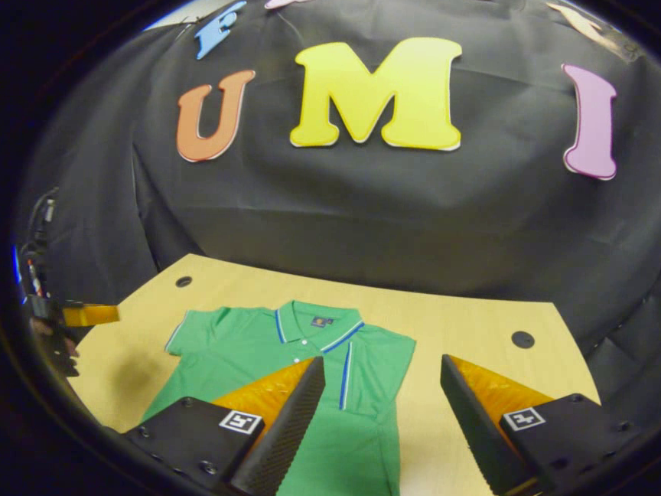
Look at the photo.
**Question:** What's the depth of the table at [468, 325] in this frame (cm)?
**Answer:** Approx. 40.7 centimetres

**Question:** What's the depth of the spot at pixel [480, 110] in this frame (cm)?
**Answer:** Approx. 31.0 centimetres

**Question:** What's the depth of the spot at pixel [220, 143] in this frame (cm)?
**Answer:** Approx. 52.8 centimetres

**Question:** What's the depth of the spot at pixel [535, 295] in this frame (cm)?
**Answer:** Approx. 42.7 centimetres

**Question:** What's the depth of the spot at pixel [511, 97] in this frame (cm)?
**Answer:** Approx. 27.0 centimetres

**Question:** What's the depth of the spot at pixel [283, 374] in this frame (cm)?
**Answer:** Approx. 11.7 centimetres

**Question:** How far is the spot at pixel [230, 130] from where the picture was taken (cm)?
**Answer:** Approx. 50.6 centimetres

